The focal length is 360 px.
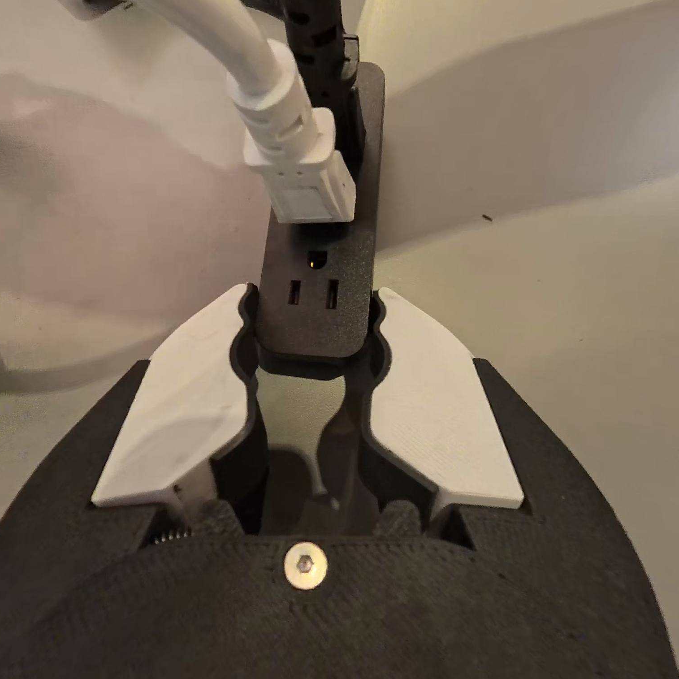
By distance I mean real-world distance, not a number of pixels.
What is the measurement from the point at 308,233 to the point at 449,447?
0.277 feet

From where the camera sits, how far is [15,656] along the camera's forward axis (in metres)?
0.043

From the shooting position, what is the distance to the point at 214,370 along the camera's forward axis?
88mm

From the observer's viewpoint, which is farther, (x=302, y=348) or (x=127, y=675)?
(x=302, y=348)

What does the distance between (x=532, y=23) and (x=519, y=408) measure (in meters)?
0.209

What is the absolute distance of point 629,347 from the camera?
154 mm

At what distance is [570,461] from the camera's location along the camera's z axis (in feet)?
0.238

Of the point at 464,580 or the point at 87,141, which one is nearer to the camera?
the point at 464,580

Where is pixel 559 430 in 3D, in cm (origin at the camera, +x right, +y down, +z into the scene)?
(8.3, 3.3, 14.6)

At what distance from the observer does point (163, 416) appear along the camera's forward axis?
0.076 meters

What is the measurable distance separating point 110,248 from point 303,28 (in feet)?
0.374

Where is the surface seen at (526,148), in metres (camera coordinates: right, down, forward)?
(0.085, -0.089, 0.167)

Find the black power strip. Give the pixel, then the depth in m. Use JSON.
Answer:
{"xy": [317, 303], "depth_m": 0.120}

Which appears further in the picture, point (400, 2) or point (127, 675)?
point (400, 2)

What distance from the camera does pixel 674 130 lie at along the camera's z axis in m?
0.174

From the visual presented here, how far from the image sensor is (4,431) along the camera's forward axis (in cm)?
12.9

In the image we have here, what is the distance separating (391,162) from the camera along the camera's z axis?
0.526 feet

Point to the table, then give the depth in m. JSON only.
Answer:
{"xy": [538, 350], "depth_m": 0.151}

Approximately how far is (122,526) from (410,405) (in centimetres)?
5.8
